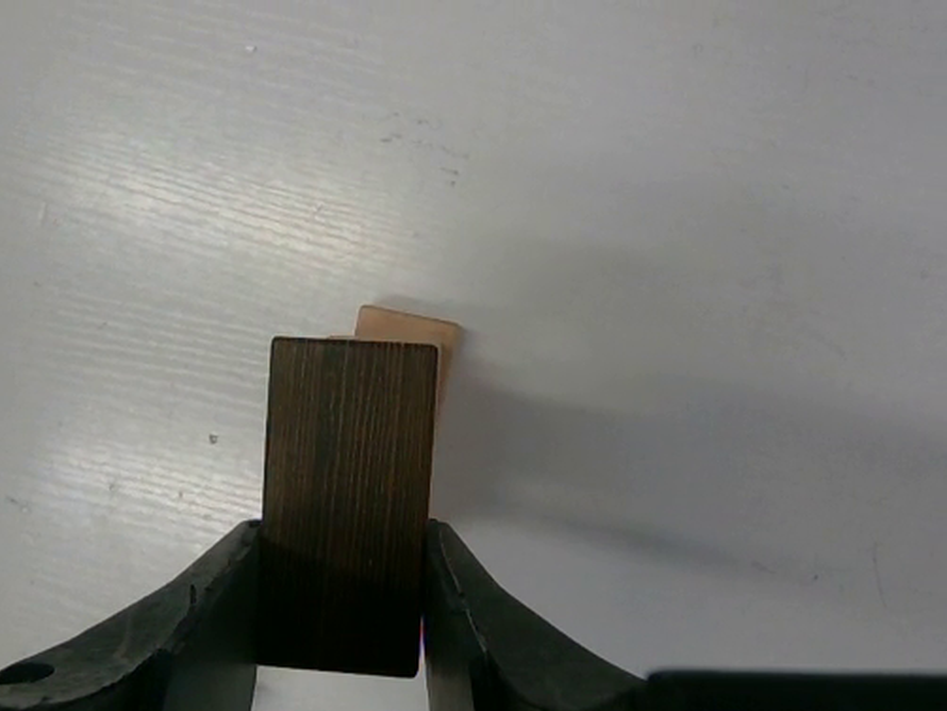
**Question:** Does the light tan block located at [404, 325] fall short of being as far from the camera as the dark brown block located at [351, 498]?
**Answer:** No.

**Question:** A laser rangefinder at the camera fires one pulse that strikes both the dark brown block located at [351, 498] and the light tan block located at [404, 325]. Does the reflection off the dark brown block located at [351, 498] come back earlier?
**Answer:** Yes.

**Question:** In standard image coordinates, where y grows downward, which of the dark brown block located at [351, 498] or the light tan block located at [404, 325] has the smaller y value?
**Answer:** The light tan block.

